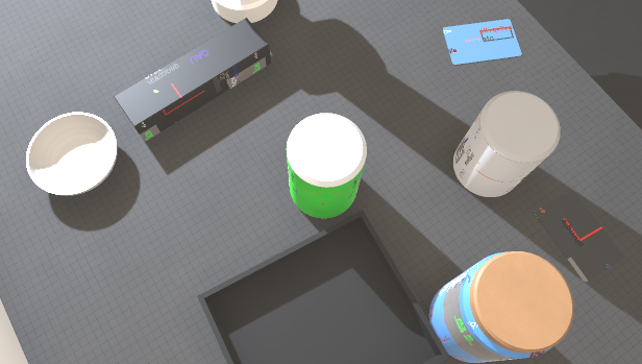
Of the jar at (502, 309) and the card at (482, 42), the one nearer the lens is the jar.
Comparing the can at (505, 143) and pixel (43, 127), the more distant object is pixel (43, 127).
The camera sees the bowl at (72, 153) at a depth of 23.7 inches.
The picture puts pixel (364, 143) at a depth of 19.8 inches.
A string stretched from the card at (482, 42) to the bowl at (72, 153) would measure 19.6 inches.
The distance between the lens and pixel (389, 281) is 22.3 inches.
The Euclidean distance from the can at (505, 143) to the jar at (502, 309) measures 6.4 inches.
